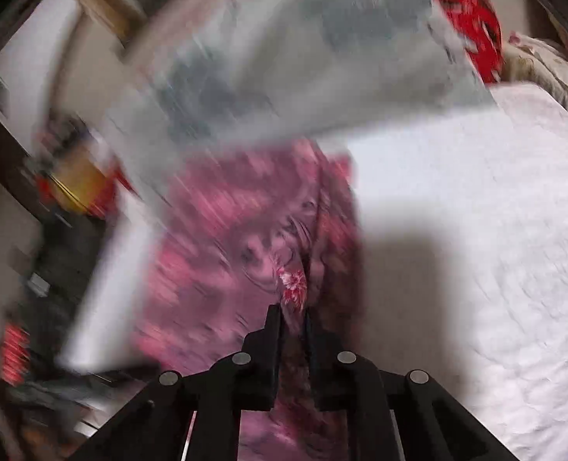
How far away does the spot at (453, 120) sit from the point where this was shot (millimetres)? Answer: roughly 175 millimetres
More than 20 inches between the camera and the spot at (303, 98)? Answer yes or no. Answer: no
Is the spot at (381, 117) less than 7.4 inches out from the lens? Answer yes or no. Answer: no
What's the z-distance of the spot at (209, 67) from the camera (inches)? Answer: roughly 10 inches
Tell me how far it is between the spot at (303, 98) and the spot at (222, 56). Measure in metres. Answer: roughly 0.12 metres
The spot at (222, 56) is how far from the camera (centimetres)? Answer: roughly 24 centimetres
